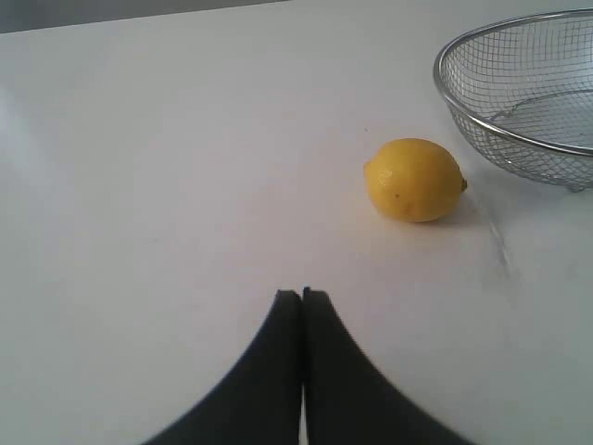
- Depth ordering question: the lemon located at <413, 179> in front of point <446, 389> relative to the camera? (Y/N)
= N
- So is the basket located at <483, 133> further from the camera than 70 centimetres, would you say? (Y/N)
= N
